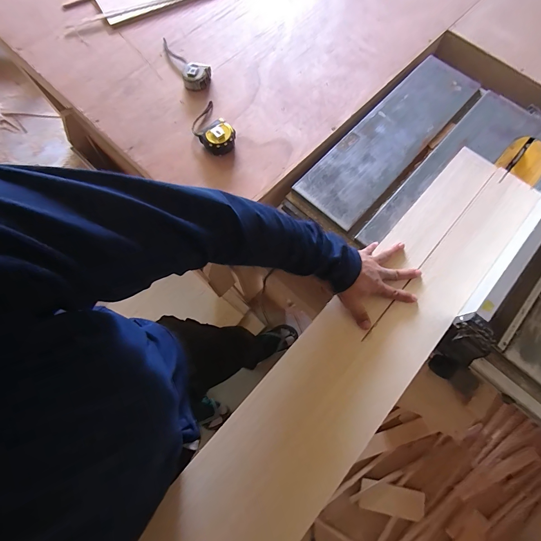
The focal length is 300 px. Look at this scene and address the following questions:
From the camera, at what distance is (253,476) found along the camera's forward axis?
45.9 cm

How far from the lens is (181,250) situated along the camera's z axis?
30.7cm

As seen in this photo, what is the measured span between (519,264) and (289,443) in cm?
48.9

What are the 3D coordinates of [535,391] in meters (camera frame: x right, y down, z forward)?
(0.470, 0.213, 0.524)

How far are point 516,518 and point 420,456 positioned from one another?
39.0 cm

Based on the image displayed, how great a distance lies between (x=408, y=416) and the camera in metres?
1.213

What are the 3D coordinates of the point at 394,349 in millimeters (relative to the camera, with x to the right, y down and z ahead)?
(214, 136, 514)

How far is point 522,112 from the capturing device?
690 millimetres

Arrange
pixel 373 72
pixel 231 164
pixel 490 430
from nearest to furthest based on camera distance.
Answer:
pixel 231 164 → pixel 373 72 → pixel 490 430

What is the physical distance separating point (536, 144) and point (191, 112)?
793 mm

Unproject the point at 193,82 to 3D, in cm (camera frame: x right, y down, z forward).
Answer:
(-18.0, -44.1, 69.8)

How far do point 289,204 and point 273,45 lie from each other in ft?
1.435

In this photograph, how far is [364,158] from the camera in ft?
2.177

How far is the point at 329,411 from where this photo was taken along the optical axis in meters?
0.491

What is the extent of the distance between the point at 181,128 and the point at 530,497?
1.714 meters

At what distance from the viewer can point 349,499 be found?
3.776ft

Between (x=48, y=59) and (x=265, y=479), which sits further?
(x=48, y=59)

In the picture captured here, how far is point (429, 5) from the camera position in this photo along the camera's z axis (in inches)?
30.75

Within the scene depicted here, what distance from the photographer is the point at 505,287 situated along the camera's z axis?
1.621 ft

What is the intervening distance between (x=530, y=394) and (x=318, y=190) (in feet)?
1.792

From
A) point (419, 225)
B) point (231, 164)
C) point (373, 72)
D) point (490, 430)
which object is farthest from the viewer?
point (490, 430)

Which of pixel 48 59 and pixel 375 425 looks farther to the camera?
pixel 48 59

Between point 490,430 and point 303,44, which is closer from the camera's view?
point 303,44
